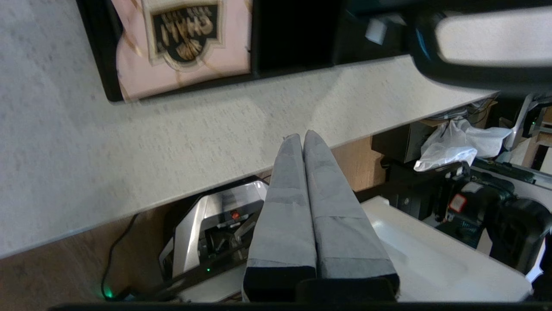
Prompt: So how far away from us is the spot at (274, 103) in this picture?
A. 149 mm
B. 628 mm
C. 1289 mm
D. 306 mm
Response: D

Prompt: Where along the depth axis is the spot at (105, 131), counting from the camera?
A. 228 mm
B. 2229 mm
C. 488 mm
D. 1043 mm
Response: A

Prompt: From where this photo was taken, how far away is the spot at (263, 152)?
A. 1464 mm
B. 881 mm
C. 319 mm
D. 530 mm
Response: C

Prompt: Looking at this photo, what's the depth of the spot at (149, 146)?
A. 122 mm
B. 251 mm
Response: B

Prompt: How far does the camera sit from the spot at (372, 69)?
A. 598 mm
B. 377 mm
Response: B

